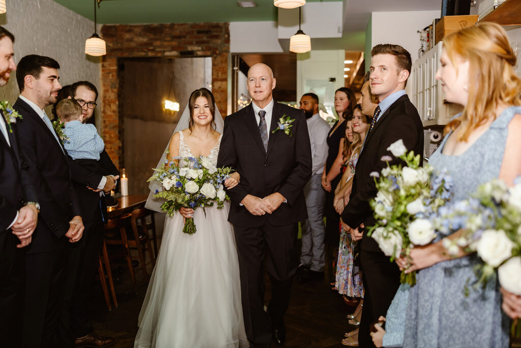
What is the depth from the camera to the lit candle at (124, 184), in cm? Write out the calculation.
Opposite edges: (123, 168), (124, 196)
Real span parallel to the image plane ~ 35.3 cm
Span in pixels = sqrt((124 - 123)**2 + (196 - 168)**2) = 28 px
Focal length ~ 410 px
Distance = focal length * real span / span in pixels = 410 * 35.3 / 28 = 516.9 cm
